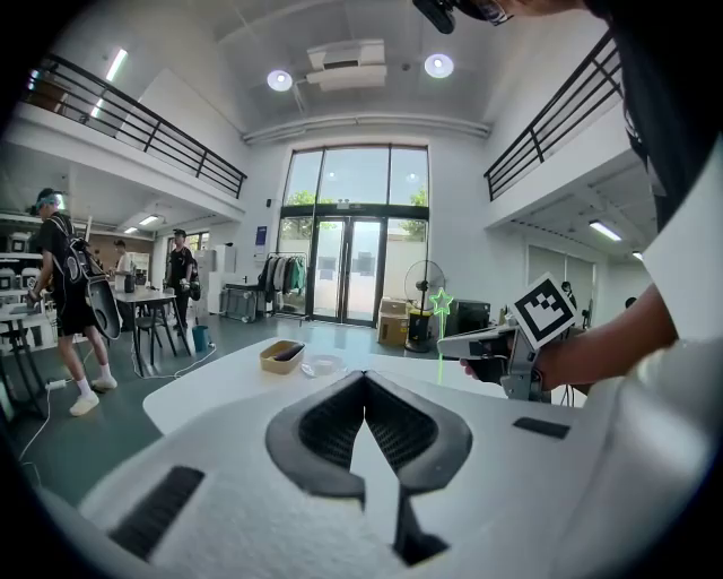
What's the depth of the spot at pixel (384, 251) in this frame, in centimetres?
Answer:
383.7 centimetres
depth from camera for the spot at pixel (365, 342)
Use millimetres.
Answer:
3014 millimetres
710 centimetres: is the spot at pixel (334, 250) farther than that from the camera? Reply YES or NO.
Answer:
NO
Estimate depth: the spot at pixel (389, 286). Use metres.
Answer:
3.875 metres
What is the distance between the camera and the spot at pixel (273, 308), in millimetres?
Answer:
4188 millimetres
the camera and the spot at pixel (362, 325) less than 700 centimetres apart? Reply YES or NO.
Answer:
YES
